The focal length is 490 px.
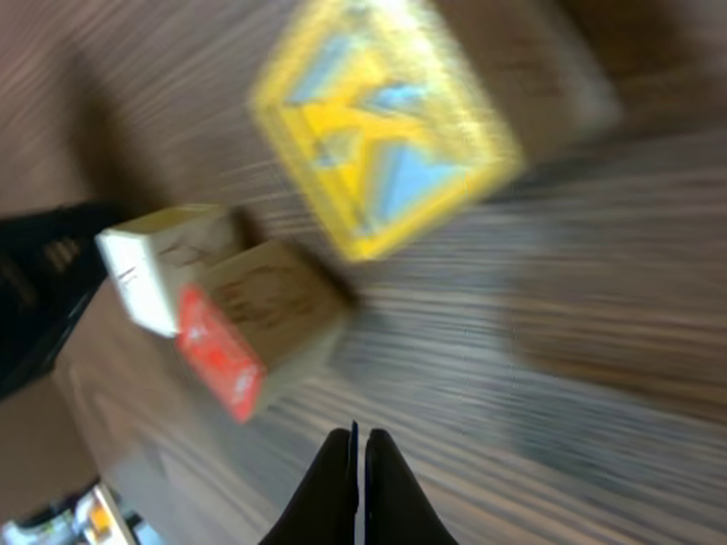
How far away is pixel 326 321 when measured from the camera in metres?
0.121

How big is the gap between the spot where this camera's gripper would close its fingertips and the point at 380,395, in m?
0.039

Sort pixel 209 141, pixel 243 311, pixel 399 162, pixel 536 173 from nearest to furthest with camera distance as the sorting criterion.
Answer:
pixel 399 162 → pixel 536 173 → pixel 243 311 → pixel 209 141

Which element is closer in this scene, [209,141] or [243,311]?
[243,311]

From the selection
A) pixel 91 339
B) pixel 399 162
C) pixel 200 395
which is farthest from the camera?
pixel 91 339

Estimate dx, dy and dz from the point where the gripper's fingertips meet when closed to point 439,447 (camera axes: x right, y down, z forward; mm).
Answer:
(20, 10, 30)

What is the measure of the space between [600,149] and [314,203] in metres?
0.067

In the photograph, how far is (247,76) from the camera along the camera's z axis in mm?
118

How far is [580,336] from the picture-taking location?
85 millimetres

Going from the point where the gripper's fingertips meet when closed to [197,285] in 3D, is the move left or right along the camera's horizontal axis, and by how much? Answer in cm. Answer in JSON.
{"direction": "left", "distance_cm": 3.8}

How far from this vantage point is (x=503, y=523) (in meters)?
0.120

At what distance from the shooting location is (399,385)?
0.412 feet

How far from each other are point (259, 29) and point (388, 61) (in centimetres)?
6.8

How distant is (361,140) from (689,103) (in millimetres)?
42

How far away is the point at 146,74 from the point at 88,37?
0.039m

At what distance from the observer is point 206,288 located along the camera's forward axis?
11.6cm

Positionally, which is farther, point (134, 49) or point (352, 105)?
point (134, 49)

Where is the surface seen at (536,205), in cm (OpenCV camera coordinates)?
(2.9, -1.1, 8.1)

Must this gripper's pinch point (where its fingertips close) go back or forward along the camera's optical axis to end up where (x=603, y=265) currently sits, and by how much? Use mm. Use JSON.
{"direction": "back", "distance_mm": 17}

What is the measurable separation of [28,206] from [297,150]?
1.082 feet

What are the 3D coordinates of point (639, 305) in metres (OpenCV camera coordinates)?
(0.043, 0.005, 0.076)

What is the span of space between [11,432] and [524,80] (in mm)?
692

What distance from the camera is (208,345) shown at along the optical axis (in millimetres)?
121

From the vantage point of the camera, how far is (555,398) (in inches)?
3.71

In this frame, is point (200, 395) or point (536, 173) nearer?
point (536, 173)

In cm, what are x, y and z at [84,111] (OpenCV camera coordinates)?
(-11.3, -6.5, 19.6)

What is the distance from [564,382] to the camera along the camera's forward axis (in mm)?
91
